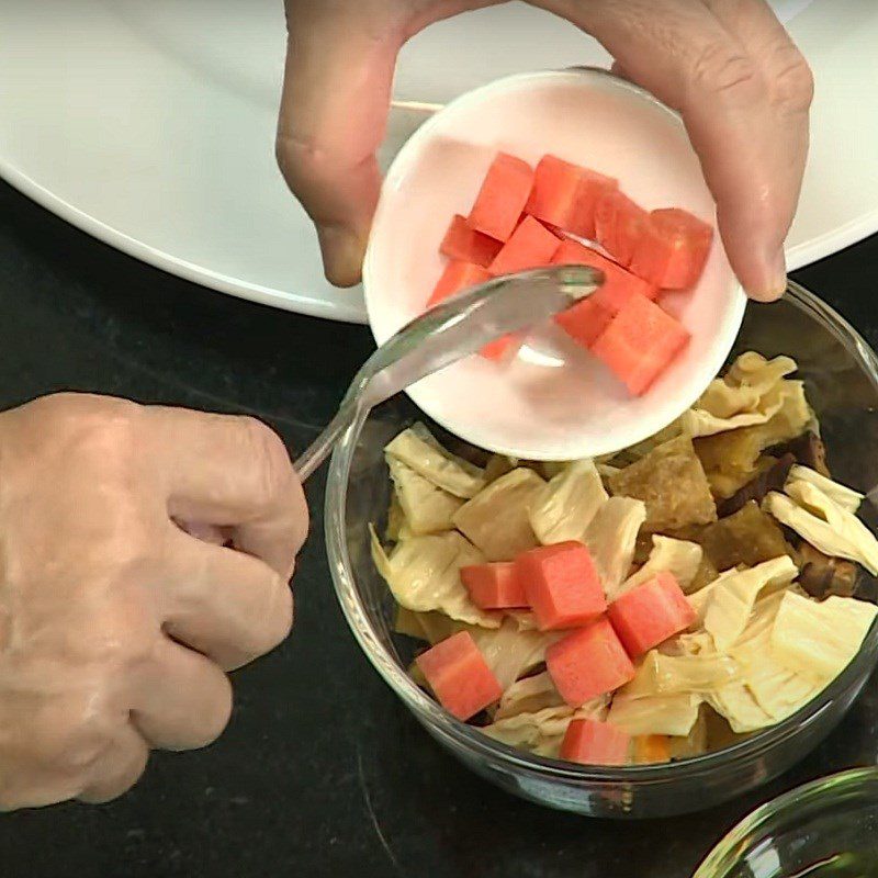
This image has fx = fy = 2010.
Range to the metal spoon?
~17.3 in.

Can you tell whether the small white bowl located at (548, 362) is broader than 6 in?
Nope.

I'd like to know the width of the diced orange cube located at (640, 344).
~0.7 in.

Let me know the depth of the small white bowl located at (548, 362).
~20.3 in.

